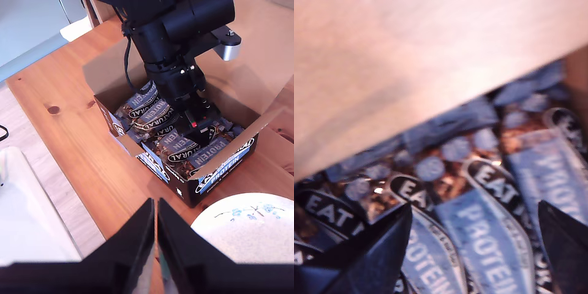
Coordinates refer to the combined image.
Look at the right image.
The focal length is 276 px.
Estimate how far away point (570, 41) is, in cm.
7.3
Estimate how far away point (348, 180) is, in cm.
14.4
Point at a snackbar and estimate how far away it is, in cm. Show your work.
Pixel: (486, 239)
Edges: (440, 220), (518, 193)
Span in the image = √((518 - 440)² + (220 - 193)²) = 83 px
Real span ≈ 4.0 cm
Distance from the camera = focal length · real span / span in the image = 276 · 4.0 / 83 = 13.3 cm
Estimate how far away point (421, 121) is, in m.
0.07
